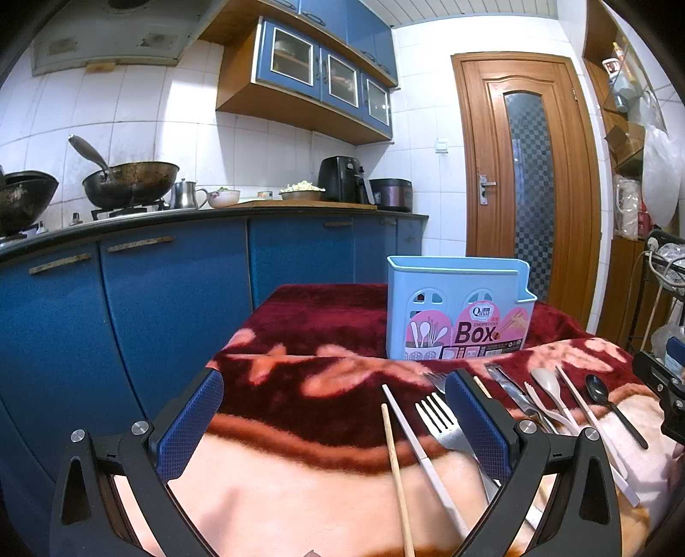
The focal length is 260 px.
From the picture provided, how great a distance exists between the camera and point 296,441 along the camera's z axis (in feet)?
0.548

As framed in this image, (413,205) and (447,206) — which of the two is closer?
(447,206)

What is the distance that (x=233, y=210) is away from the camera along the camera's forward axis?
1.900ft

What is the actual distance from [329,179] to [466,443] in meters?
1.293

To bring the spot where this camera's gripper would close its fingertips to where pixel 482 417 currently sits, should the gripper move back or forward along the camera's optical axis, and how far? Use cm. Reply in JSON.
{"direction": "back", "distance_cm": 5.9}

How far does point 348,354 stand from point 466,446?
0.198 meters

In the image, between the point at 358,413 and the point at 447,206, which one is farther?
the point at 447,206

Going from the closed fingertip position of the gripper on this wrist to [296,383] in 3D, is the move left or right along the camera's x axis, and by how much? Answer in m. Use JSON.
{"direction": "left", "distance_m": 0.038}

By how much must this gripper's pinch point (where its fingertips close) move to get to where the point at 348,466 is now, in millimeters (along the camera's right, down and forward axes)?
(8, 76, 14)

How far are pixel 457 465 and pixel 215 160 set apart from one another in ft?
4.140

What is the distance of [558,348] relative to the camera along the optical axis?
249 mm

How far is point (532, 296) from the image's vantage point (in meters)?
0.268

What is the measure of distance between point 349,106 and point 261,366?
138.1 centimetres

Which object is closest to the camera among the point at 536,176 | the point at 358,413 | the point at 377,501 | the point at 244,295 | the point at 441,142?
the point at 377,501

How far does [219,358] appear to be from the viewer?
278 millimetres

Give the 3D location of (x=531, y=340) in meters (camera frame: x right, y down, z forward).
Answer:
(0.296, 0.071, 0.318)

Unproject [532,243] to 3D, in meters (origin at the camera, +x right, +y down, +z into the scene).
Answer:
(1.118, -0.288, 1.189)

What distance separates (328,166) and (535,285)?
134.5 centimetres

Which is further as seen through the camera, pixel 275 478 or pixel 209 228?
pixel 209 228

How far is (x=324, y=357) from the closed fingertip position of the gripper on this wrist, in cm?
15.6

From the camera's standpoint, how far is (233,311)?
0.646m

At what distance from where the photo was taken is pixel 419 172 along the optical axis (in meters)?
1.506

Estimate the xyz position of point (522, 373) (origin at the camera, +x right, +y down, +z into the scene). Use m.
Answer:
(0.198, 0.085, 0.222)

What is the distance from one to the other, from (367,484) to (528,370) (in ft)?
0.715

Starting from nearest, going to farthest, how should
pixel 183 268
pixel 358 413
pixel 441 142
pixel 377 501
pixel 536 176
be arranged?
pixel 377 501
pixel 358 413
pixel 183 268
pixel 536 176
pixel 441 142

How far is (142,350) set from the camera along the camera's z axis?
1.512 ft

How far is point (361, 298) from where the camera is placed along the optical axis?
50.1 centimetres
